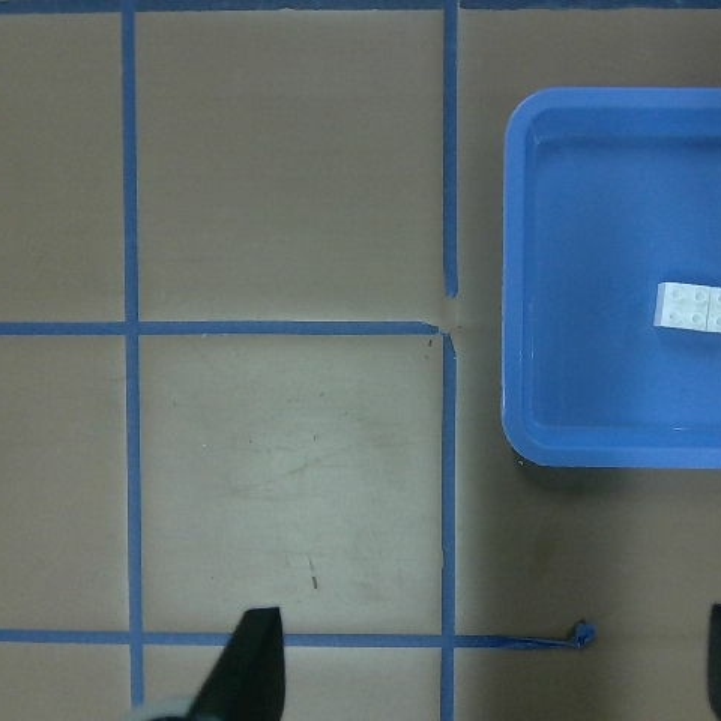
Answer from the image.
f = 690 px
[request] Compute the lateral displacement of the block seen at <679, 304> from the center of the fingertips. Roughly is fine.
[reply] right: 16 centimetres
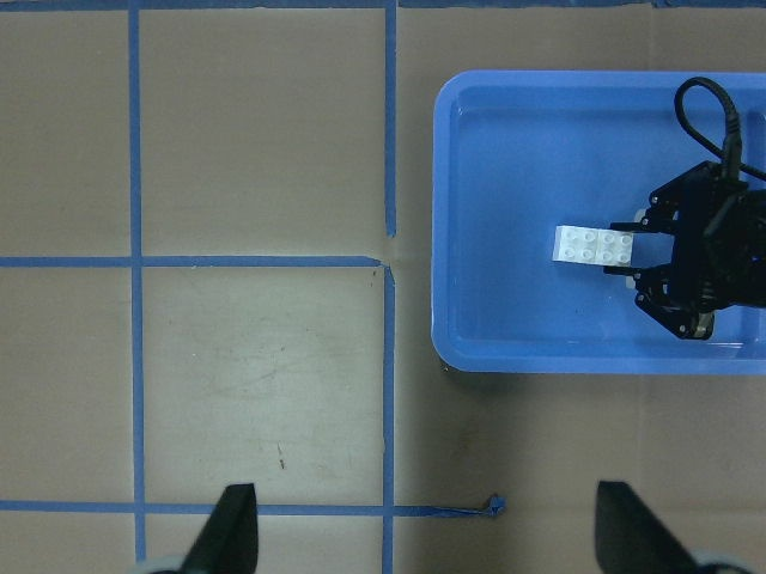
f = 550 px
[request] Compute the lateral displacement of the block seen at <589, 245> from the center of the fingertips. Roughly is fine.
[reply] right: 17 centimetres
